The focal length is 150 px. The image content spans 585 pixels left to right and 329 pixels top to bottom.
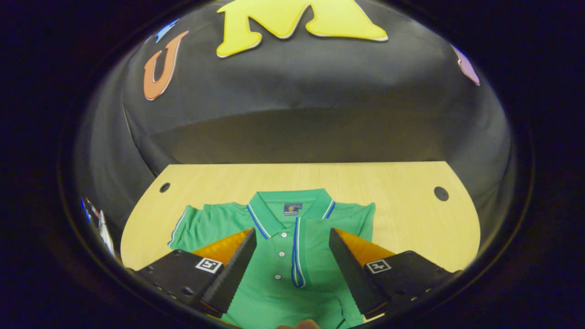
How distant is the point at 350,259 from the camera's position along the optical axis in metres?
0.080

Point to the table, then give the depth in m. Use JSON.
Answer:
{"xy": [411, 219], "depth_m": 0.212}

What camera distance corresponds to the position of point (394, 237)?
19.4 centimetres

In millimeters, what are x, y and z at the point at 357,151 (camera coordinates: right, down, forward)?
(160, -48, 338)

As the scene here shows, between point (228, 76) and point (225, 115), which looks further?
point (225, 115)

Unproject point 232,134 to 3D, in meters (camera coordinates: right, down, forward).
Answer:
(-0.154, -0.097, 0.337)

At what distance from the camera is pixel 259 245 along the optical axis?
22.1cm

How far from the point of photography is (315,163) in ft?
1.326

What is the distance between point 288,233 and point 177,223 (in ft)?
0.883

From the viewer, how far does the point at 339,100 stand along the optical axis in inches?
9.27

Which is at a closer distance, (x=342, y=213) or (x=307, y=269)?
(x=307, y=269)

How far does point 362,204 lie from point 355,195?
0.030 m

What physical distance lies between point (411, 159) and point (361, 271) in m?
0.420

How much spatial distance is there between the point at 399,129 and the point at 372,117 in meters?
0.082

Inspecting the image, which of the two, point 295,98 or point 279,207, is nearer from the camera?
point 295,98

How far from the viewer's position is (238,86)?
0.242 metres

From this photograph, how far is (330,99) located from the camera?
237 mm

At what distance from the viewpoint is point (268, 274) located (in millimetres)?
169

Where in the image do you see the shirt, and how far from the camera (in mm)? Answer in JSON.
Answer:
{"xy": [283, 274], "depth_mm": 171}
